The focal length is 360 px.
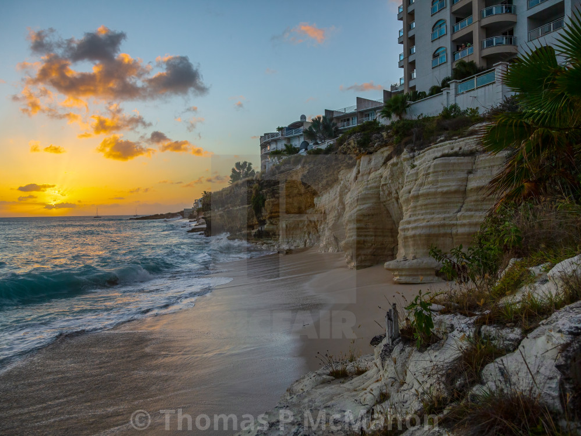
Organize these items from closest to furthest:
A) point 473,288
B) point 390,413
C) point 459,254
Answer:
point 390,413
point 473,288
point 459,254

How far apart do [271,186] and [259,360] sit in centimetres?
1898

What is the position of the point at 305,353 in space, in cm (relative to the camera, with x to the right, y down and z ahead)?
(23, 205, 548)

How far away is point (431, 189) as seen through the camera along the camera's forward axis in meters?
8.77

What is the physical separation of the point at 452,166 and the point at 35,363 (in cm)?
930

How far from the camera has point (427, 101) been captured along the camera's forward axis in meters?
19.1

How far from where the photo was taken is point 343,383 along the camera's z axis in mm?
3641

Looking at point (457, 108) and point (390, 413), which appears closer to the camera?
point (390, 413)

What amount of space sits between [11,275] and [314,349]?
12.9 meters

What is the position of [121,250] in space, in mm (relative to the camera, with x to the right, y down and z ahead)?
(-11873, 2255, 25147)

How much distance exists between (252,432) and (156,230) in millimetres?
56882

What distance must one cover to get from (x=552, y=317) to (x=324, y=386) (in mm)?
2110

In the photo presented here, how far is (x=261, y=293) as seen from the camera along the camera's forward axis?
32.6 feet

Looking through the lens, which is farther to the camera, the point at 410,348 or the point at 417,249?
the point at 417,249

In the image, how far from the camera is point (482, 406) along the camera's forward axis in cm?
226

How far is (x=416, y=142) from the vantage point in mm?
11646

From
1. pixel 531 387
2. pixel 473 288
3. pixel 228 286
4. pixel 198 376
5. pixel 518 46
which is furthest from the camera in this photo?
pixel 518 46

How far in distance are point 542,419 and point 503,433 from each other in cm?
23

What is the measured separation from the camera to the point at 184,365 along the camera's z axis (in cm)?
551

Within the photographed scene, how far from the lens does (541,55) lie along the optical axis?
5.95 metres

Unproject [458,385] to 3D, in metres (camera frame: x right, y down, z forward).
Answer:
(1.16, 1.16, 2.53)

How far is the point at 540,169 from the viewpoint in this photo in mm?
5677
